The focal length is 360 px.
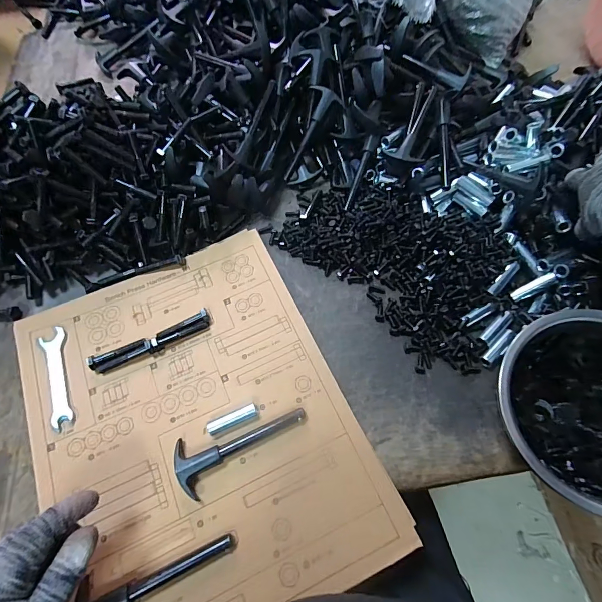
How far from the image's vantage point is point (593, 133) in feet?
1.398

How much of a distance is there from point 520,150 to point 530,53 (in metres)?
0.404

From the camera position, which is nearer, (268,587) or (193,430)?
(268,587)

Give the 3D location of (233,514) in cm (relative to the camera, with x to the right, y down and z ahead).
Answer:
(-6.2, 19.5, 33.2)

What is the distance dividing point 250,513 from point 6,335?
35.1 cm

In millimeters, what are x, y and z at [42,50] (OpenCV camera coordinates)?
(-483, -467, 678)

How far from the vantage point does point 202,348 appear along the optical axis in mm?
404

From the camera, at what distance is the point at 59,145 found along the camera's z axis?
392 mm

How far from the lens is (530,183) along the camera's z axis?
0.407 m

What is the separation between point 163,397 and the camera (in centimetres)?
38.0

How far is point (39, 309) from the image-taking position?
0.445 metres

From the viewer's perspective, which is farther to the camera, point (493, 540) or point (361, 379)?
point (493, 540)

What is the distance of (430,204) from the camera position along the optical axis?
18.97 inches

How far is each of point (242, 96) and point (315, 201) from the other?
17.7 centimetres

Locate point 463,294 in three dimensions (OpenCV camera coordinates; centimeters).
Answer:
(18.6, -0.7, 41.6)

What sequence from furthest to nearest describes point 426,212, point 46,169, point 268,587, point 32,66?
point 32,66
point 426,212
point 46,169
point 268,587

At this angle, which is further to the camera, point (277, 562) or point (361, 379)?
point (361, 379)

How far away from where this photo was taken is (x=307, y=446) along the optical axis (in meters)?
0.356

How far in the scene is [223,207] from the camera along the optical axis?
19.14 inches

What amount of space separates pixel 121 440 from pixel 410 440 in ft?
0.958

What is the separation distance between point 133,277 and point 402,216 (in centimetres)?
34.4

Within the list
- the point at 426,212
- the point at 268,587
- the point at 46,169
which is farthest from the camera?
the point at 426,212

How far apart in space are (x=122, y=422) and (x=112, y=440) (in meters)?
0.018
